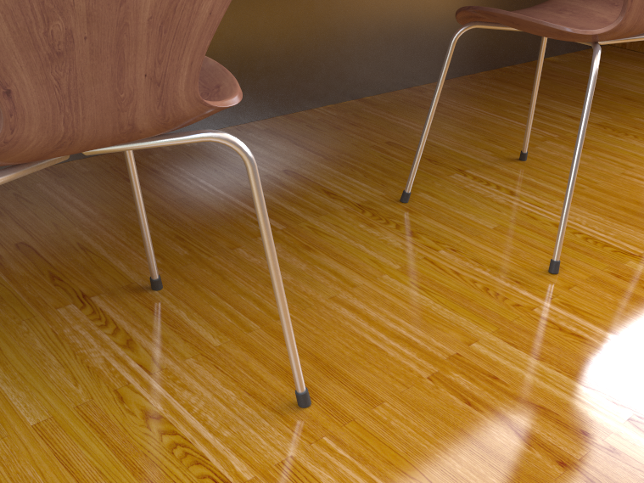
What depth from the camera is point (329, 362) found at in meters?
1.04

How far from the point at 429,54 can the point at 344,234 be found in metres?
1.08

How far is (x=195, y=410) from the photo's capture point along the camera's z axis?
94cm

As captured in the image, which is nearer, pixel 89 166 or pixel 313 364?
pixel 313 364

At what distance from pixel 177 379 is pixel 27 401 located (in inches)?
7.2

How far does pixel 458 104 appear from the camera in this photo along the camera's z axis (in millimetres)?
2139

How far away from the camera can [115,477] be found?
837 millimetres

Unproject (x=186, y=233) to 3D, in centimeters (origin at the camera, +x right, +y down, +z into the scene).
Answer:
(-24, -1, 137)

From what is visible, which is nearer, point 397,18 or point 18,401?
point 18,401

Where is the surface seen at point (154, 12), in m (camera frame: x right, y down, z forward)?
(-0.14, -0.19, 0.65)

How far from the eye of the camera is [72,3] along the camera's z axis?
0.59m

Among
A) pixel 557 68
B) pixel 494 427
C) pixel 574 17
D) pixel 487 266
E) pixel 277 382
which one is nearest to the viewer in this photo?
pixel 494 427

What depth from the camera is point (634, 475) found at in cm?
86

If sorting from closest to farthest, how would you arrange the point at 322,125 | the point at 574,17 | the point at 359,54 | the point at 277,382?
1. the point at 277,382
2. the point at 574,17
3. the point at 322,125
4. the point at 359,54

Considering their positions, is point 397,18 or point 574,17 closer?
point 574,17

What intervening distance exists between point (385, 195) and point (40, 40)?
1020mm

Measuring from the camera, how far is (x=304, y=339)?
1.08 meters

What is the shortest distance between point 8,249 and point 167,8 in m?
0.78

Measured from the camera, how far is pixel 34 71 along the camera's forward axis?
608 millimetres

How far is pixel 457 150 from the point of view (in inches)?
71.2

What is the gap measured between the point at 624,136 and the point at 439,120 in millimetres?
486

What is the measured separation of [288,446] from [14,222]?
0.76 m

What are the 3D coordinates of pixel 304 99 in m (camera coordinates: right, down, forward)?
(-0.05, -0.38, 2.01)
